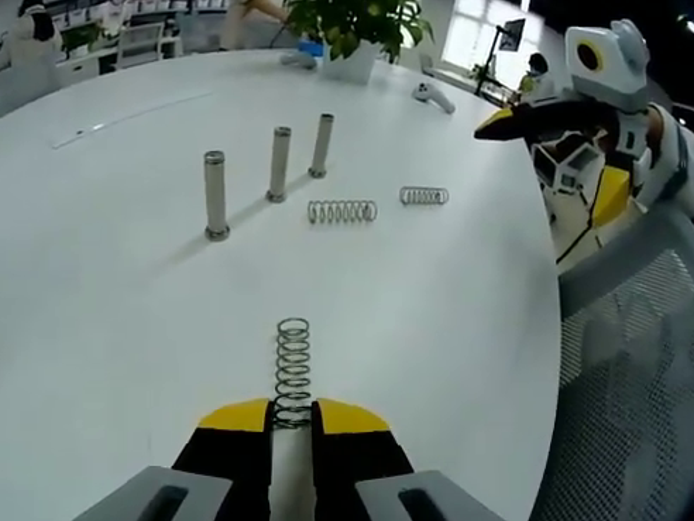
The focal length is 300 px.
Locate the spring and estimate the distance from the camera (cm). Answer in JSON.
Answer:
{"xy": [294, 367], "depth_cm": 13.5}

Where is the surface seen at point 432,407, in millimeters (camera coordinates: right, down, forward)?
(46, 74, 136)

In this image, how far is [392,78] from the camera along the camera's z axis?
3.219 feet

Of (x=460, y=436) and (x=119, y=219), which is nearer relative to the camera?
(x=460, y=436)

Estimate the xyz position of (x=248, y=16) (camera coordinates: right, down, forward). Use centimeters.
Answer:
(-40.4, -116.4, 100.4)

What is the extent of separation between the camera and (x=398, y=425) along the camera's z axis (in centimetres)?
12.6

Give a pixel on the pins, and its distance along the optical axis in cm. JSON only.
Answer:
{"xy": [275, 167], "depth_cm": 20.5}

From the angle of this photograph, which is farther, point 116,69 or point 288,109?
point 116,69

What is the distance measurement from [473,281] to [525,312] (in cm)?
5.4

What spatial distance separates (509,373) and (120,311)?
234mm

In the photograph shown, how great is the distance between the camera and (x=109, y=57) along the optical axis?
1.60 meters

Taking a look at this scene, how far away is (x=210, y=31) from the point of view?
1.71 metres

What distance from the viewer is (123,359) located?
10.9cm

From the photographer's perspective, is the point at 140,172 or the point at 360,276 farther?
the point at 140,172

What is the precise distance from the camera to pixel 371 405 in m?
0.13

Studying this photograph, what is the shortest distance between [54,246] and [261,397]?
187 mm

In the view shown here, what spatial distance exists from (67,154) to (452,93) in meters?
1.36

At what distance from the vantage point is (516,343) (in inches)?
7.10

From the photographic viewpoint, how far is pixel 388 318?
171mm

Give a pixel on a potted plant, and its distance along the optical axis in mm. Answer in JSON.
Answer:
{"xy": [357, 20], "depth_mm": 547}
